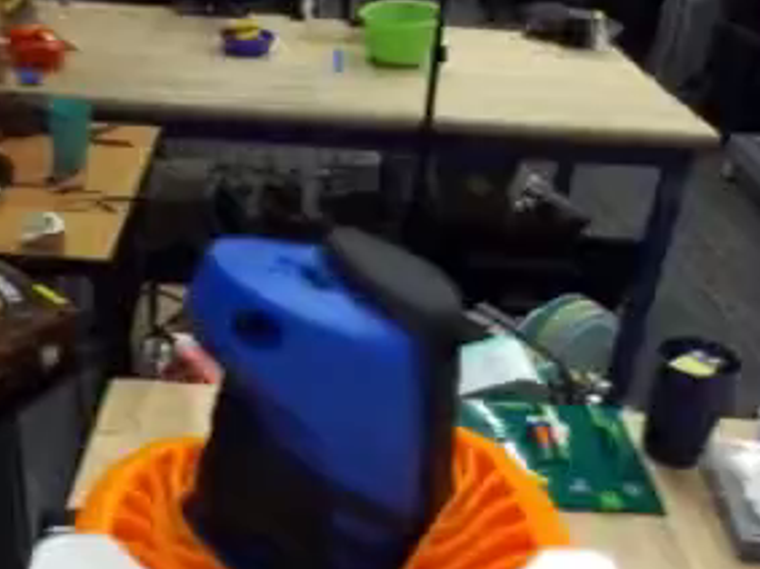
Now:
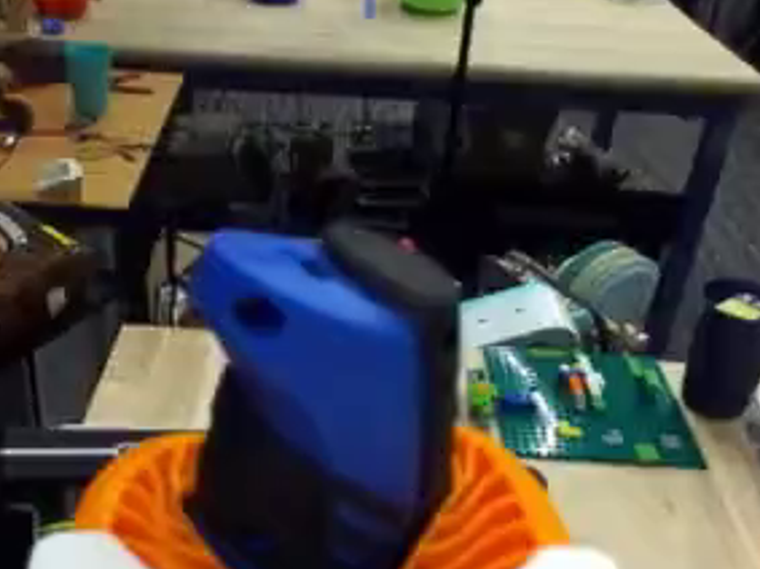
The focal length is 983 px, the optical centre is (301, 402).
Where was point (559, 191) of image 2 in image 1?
[523, 239]
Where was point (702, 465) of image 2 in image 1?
[661, 512]
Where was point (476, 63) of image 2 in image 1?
[441, 116]
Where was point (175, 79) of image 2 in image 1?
[152, 131]
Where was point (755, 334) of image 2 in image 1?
[707, 387]
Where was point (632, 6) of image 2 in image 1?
[588, 60]
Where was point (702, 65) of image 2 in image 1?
[656, 117]
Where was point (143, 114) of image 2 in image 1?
[122, 166]
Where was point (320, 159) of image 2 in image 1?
[290, 204]
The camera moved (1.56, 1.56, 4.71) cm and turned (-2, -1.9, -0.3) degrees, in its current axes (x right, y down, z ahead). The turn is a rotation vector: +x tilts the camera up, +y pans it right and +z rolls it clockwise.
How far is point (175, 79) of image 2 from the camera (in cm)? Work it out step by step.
In image 1: (152, 131)
Lens distortion: small
Corrected for the turn = (152, 131) rotated by (2, 1.9, 0.3) degrees = (185, 94)
Parallax in y = 94 - 79 = 15 px
Pixels from centre = 94 - 402 = -308 px
Depth = (focal length * move down - pixels from centre * move ahead) / parallax = (983 * 1.56 - (-308) * 4.71) / 15 = (1533.48 - (-1450.68)) / 15 = 2984.16 / 15 = 198.9 cm
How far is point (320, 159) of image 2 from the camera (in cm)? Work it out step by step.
In image 1: (290, 204)
Lens distortion: small
Corrected for the turn = (290, 204) rotated by (2, 1.9, 0.3) degrees = (324, 168)
Parallax in y = 168 - 159 = 9 px, too small to triangulate
Depth ~ 293.5 cm
